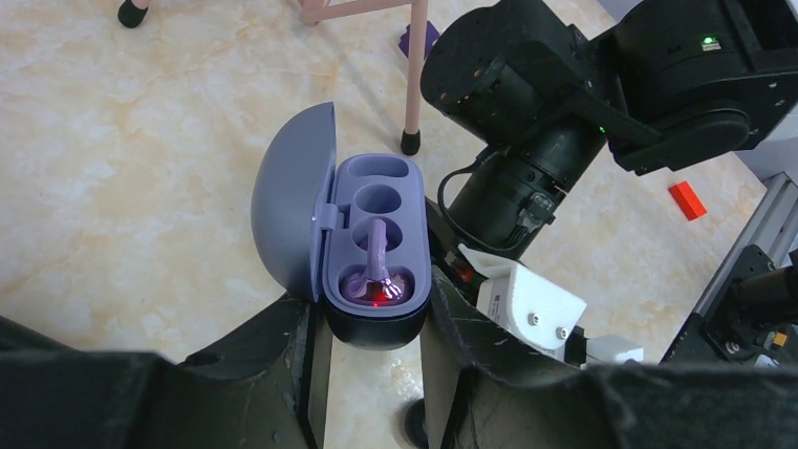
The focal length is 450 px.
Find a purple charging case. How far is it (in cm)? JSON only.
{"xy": [316, 206], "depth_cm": 10.2}
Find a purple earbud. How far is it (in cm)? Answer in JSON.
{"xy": [374, 287], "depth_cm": 10.5}
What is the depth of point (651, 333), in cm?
49.0
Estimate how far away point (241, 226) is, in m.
0.377
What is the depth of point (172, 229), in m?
0.356
